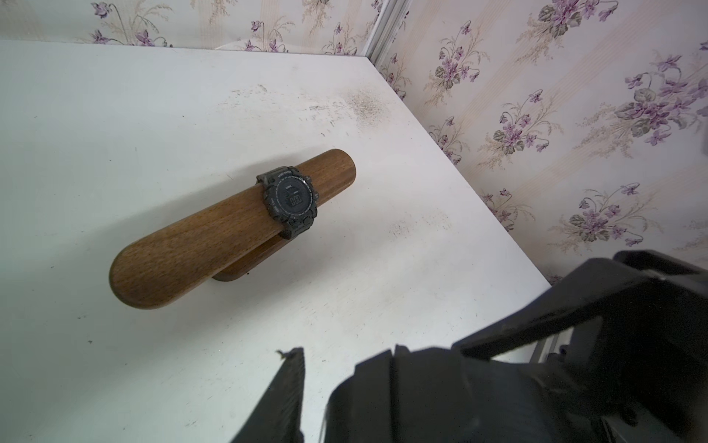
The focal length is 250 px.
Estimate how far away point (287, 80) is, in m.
0.483
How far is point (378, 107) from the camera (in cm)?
58.1
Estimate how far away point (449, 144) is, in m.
0.668
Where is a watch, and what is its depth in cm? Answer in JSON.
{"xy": [291, 201], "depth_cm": 24.3}
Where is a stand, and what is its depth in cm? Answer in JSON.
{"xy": [214, 233], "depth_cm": 20.9}
